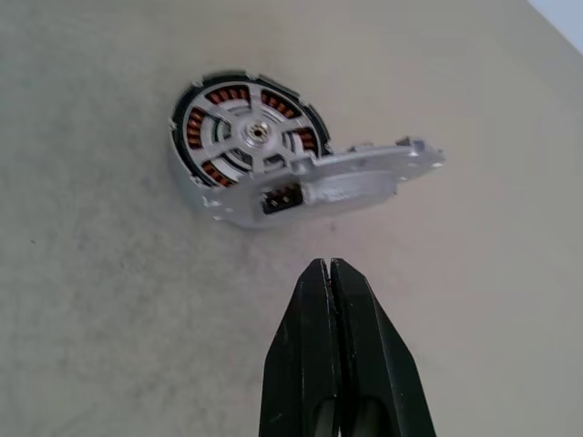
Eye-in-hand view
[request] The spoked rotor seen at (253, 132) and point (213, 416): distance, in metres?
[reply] About 0.124 m, straight-line.
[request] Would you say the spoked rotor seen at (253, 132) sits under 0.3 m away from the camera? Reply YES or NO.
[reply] YES
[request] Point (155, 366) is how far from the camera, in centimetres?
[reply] Point (155, 366) sits about 13.4 cm away.
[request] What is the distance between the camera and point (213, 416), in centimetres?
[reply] It's 13.5 cm away.
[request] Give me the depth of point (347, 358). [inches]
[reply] That's 2.7 in.
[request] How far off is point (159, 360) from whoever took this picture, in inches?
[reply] Point (159, 360) sits about 5.3 in away.
